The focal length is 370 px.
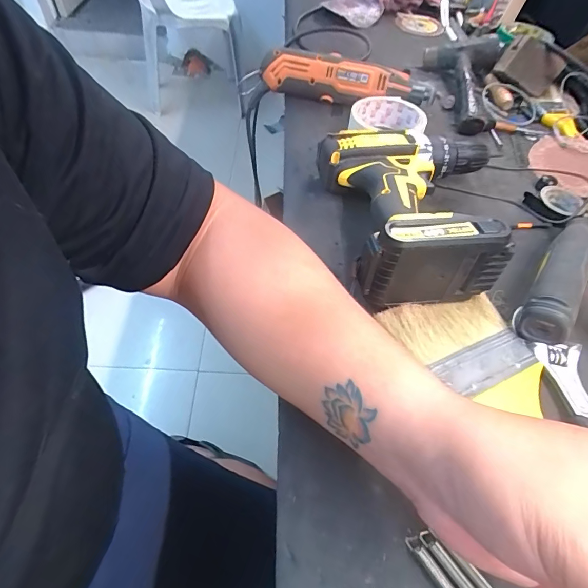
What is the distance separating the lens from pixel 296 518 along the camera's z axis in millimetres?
240

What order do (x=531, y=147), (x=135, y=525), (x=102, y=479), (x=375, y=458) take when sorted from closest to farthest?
(x=375, y=458), (x=102, y=479), (x=135, y=525), (x=531, y=147)

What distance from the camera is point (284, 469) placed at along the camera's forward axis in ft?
0.842

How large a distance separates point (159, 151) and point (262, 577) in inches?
19.75

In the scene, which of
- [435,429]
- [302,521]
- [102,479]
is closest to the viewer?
[435,429]

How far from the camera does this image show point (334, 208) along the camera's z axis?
40.4cm

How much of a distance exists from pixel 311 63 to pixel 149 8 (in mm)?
1361

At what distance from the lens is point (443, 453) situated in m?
0.168

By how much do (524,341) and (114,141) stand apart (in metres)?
0.343

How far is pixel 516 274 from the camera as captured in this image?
1.329 feet

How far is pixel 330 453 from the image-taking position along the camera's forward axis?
0.851 feet

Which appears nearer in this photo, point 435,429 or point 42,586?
point 435,429

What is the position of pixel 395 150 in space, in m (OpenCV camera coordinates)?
(0.105, -0.149, 0.387)

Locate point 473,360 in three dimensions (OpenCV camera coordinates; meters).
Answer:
(0.140, 0.052, 0.291)

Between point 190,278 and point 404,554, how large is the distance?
23.5 centimetres

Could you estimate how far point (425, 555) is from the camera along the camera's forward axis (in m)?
0.227

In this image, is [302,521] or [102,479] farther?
[102,479]

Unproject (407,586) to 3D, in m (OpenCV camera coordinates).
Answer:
(0.067, 0.173, 0.221)

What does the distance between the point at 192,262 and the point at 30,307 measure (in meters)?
0.109

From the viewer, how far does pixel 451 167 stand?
41.9 cm

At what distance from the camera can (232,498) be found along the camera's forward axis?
1.695 feet

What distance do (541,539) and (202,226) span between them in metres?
0.267

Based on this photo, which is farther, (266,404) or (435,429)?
(266,404)
